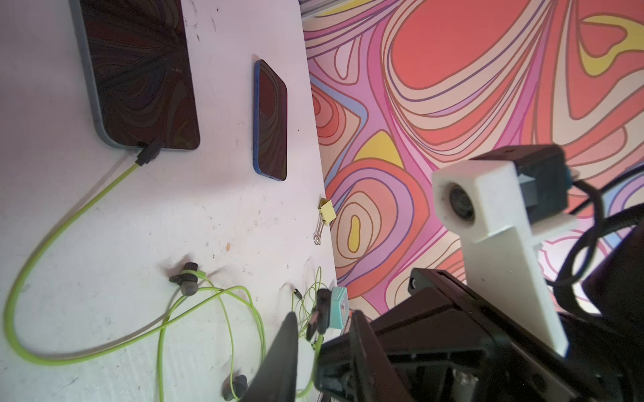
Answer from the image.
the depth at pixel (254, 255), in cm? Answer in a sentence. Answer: The range from the camera to pixel (254, 255) is 26.9 centimeters.
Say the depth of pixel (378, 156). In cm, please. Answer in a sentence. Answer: Pixel (378, 156) has a depth from the camera of 52.8 centimeters.
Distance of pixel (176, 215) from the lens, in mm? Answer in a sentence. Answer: The range from the camera to pixel (176, 215) is 183 millimeters.
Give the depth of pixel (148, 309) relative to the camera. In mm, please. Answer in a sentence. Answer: Pixel (148, 309) appears at a camera distance of 158 millimeters.
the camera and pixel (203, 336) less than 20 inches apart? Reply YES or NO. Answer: YES
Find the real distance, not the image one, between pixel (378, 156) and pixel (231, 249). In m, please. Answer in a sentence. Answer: The real-world distance between pixel (378, 156) and pixel (231, 249) is approximately 0.396 meters.
